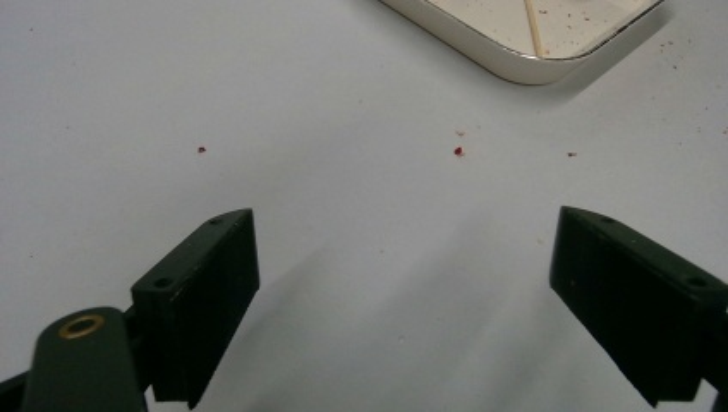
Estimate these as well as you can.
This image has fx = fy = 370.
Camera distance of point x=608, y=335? about 7.7 cm
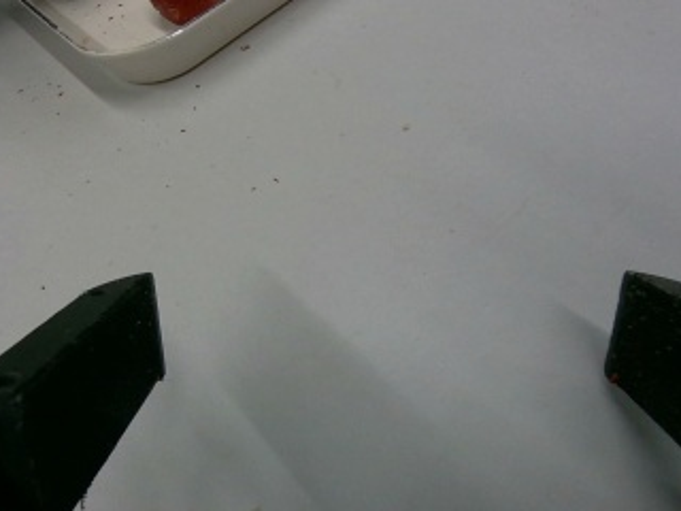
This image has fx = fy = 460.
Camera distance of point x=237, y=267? about 12.8 cm
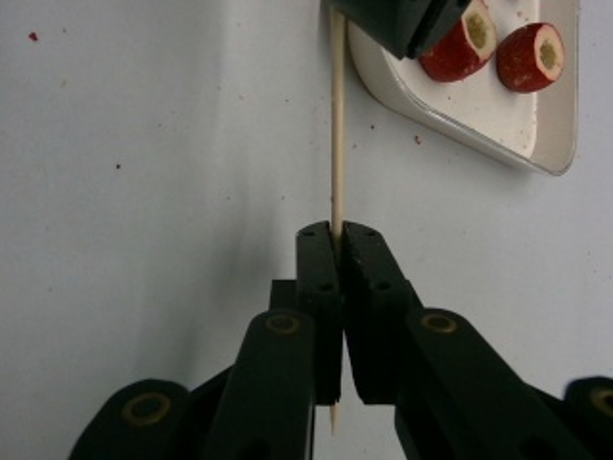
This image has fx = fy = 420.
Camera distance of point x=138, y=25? about 10.1 cm
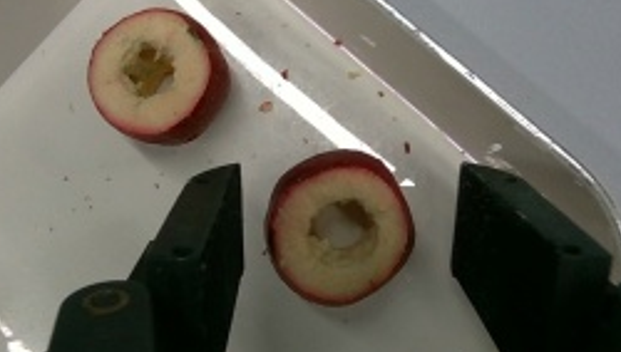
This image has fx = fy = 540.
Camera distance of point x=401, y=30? about 11.1 cm
